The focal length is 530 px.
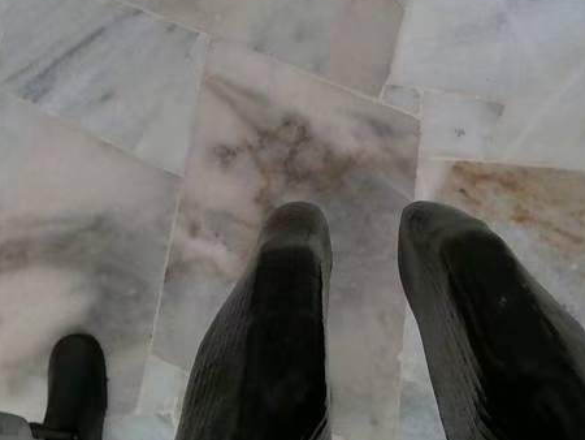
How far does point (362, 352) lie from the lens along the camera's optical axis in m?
0.677

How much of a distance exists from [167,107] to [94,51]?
0.490ft

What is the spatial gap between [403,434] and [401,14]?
57.2 cm

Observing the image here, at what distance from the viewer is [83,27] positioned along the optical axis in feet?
2.578

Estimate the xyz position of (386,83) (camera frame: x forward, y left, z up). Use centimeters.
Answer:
(73.3, -13.4, 19.3)

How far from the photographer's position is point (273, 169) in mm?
725

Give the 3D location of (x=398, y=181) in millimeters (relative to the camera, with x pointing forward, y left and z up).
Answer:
(710, -144, 52)

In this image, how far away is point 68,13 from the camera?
0.793 meters

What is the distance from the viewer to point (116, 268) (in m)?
0.717

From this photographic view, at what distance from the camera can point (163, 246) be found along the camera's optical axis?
717 mm

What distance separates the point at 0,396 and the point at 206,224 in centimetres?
34.1

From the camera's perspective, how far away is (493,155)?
2.318 ft

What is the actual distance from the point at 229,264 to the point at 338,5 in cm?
41.0

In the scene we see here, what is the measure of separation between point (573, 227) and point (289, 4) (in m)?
0.509

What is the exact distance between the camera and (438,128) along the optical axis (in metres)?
0.717

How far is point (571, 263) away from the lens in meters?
0.677

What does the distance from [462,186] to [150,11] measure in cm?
52.8

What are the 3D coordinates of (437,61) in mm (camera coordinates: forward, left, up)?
(733, -208, 226)
